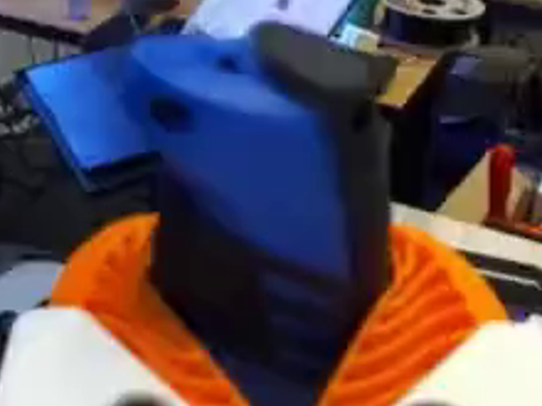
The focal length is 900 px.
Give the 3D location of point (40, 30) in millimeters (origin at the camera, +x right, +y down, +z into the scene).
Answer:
(-444, -333, 1717)

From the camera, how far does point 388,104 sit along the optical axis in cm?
148.6

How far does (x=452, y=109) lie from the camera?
295.2 cm

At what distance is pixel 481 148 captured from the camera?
2.749m

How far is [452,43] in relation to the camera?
170.6 cm

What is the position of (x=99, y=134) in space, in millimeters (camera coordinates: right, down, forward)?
(-210, -85, 1100)

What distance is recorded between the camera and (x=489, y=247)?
89.8cm

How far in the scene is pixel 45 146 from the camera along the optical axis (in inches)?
117.23

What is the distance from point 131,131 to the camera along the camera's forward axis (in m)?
1.111

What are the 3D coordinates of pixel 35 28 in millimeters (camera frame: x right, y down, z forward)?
(-454, -338, 1720)

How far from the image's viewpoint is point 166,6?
178.2 cm

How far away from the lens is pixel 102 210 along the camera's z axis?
2663 millimetres

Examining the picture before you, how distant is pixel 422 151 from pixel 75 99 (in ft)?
2.905
